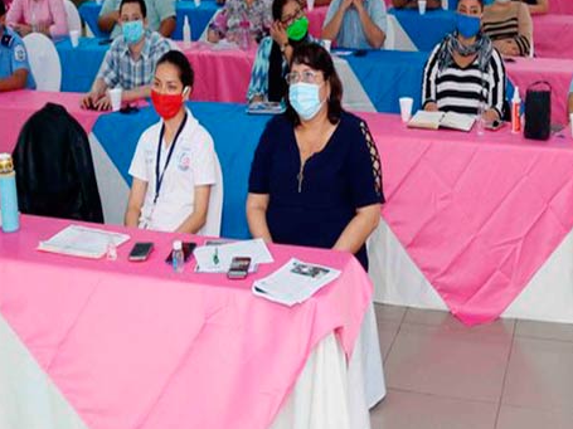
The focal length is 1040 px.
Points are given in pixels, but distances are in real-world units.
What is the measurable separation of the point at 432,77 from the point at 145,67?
1.63 metres

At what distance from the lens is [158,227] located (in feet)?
13.9

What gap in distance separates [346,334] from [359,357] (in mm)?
362

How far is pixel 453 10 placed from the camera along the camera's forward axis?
9.82m

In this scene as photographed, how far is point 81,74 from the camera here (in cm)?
759

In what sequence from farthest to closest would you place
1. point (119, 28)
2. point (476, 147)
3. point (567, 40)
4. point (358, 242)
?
point (567, 40) > point (119, 28) > point (476, 147) > point (358, 242)

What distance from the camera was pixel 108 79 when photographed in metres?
5.95

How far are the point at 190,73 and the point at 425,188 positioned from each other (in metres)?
1.27

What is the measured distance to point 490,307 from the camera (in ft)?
16.0

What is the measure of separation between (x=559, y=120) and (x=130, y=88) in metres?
2.62

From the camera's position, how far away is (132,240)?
11.6 ft

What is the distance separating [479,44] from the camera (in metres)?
5.38

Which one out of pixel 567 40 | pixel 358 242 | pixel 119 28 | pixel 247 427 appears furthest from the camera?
pixel 567 40

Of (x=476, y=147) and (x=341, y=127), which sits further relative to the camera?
(x=476, y=147)

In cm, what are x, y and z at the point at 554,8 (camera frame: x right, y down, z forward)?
(264, -203, 1023)

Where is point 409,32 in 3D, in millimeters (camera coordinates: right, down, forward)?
(1079, -1596, 9109)

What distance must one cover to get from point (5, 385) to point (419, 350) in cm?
186

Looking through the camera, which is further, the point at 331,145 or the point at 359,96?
the point at 359,96

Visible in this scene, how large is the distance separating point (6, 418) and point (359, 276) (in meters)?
1.30

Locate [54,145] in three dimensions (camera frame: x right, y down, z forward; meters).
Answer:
(-1.04, -0.31, 4.70)

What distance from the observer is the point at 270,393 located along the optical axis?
316cm

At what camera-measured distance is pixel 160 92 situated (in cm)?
419

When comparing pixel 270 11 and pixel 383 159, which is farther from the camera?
pixel 270 11
